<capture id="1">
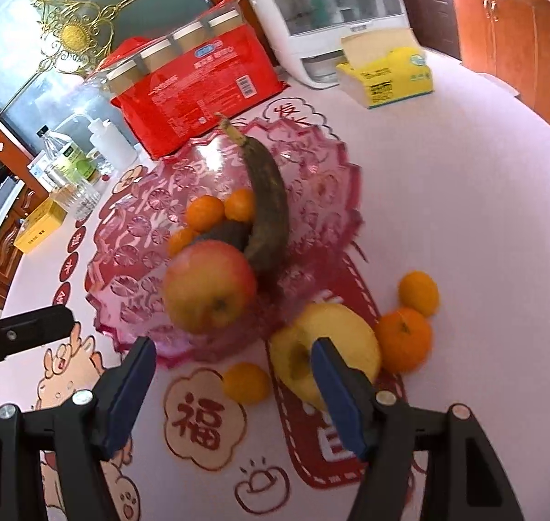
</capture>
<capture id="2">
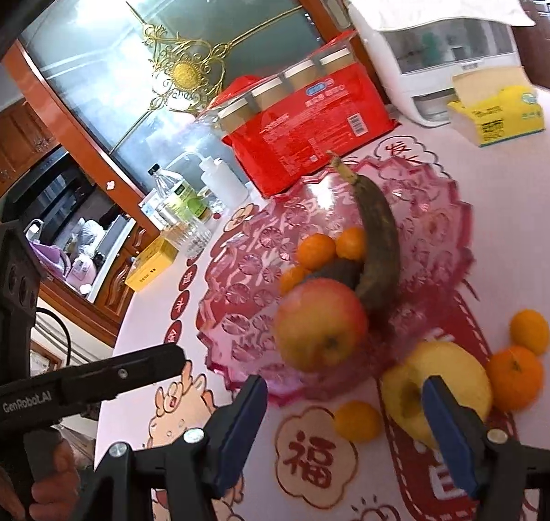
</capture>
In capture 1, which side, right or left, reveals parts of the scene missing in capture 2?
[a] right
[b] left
a
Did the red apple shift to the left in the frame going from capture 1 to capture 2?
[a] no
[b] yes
a
